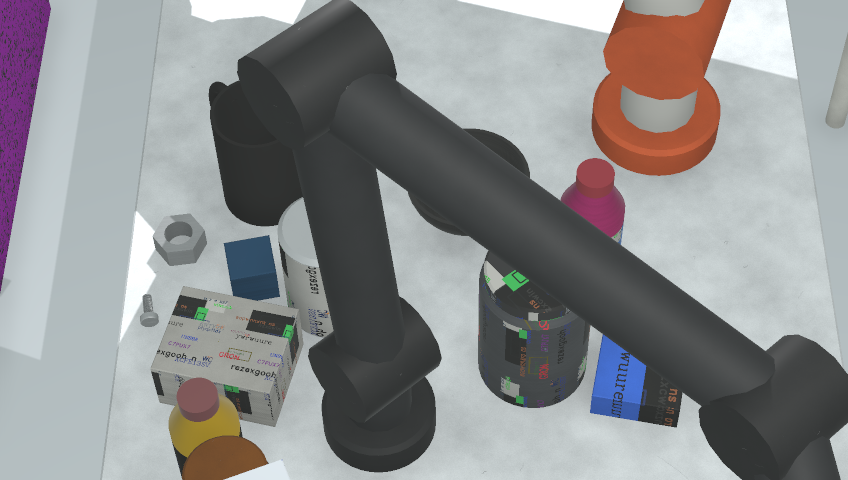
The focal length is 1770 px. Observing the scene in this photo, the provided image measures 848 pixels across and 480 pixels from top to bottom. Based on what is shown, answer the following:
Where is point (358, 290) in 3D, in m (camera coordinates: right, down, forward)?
(-0.046, 0.035, 1.231)

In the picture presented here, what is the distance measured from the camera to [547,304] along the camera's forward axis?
130.9cm

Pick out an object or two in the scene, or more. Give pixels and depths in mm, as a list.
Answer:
- jar (527, 339): 1331 mm
- bolt (148, 313): 1461 mm

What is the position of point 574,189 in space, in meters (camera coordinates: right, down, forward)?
(0.119, -0.040, 1.399)

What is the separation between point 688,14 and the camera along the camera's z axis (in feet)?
4.691

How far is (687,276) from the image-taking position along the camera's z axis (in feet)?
4.894

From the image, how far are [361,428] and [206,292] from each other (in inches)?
6.82

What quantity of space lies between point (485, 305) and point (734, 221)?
298mm

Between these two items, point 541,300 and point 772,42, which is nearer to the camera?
point 541,300

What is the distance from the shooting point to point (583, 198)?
139.1cm

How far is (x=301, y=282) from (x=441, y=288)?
5.63 inches

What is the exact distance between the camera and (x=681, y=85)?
145.8cm

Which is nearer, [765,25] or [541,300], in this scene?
[541,300]

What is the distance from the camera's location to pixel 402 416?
53.83 inches

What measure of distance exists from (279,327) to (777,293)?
1.374 feet

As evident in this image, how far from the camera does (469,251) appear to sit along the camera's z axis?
4.958ft

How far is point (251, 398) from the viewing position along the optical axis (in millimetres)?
1384

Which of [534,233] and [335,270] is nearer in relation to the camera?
[534,233]
